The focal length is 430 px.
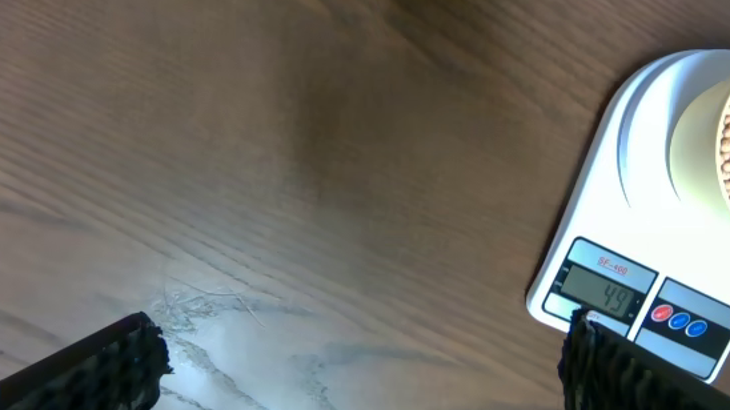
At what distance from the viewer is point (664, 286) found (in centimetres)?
29.0

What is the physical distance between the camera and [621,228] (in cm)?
28.2

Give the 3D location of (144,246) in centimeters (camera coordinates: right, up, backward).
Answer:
(-13.4, -2.5, -26.2)

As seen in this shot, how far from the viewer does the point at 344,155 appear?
279mm

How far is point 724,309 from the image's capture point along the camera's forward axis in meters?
0.296

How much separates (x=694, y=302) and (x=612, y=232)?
81 millimetres

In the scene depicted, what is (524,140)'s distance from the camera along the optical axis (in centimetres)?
29.6

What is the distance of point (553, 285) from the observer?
0.281 meters

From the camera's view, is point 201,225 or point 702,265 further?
point 702,265

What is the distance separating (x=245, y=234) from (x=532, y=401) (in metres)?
0.225

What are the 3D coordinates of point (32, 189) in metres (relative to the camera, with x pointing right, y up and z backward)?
(-0.196, 0.009, -0.253)

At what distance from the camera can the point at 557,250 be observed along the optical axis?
279 millimetres

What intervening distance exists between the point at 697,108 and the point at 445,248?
0.561 feet

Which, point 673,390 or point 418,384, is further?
point 418,384

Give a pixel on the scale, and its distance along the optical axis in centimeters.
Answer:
(658, 220), 28.2 centimeters

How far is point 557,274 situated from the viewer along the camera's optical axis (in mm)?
281

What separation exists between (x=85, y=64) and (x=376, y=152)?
184 mm
